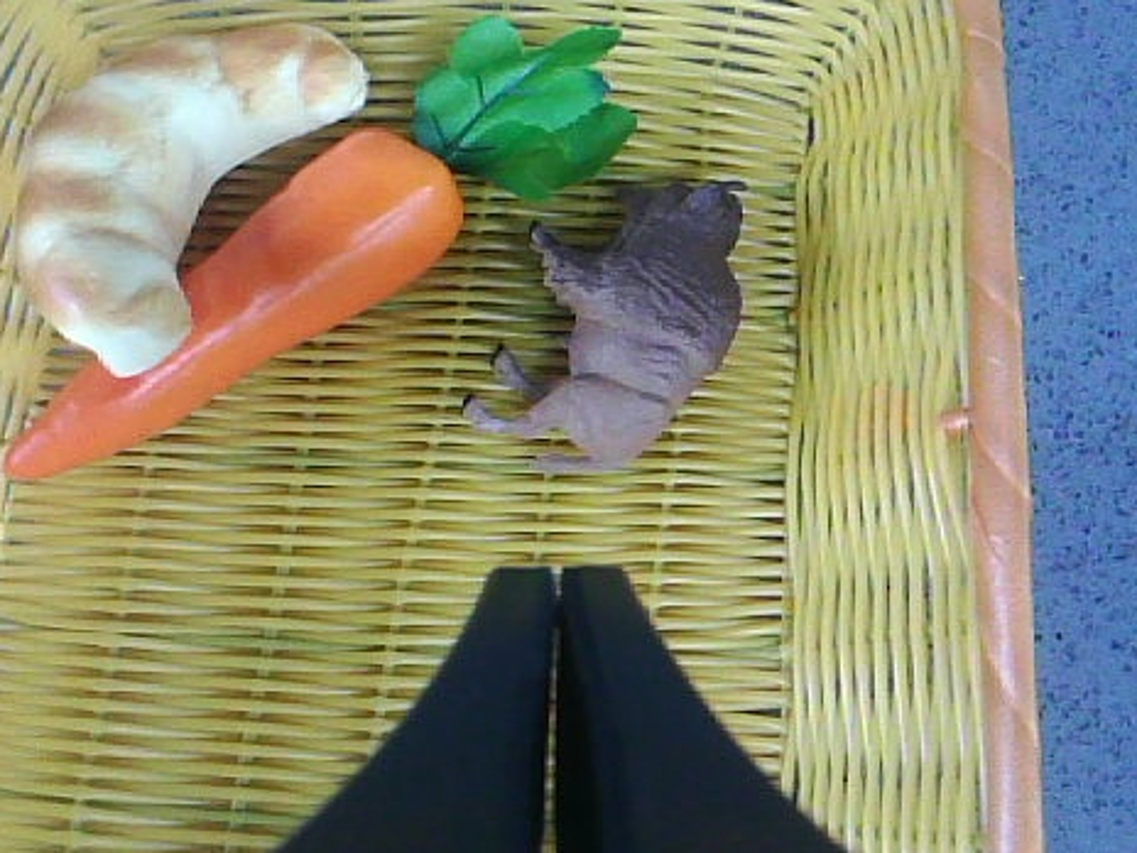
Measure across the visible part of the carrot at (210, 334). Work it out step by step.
True size ≈ 14.1 cm
Opposite edges: (20, 477), (439, 163)
Size in pixels = √((439 − 20)² + (477 − 163)²) = 524 px
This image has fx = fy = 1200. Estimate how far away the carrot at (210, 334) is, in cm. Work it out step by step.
Distance from the camera = focal length × true size / size in pixels = 1200 × 14.1 / 524 = 32.3 cm
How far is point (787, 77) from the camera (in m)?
0.365
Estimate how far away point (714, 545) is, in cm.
33.0
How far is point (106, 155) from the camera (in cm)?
30.9
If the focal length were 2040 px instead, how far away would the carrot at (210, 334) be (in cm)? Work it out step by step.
Distance from the camera = focal length × true size / size in pixels = 2040 × 14.1 / 524 = 54.9 cm
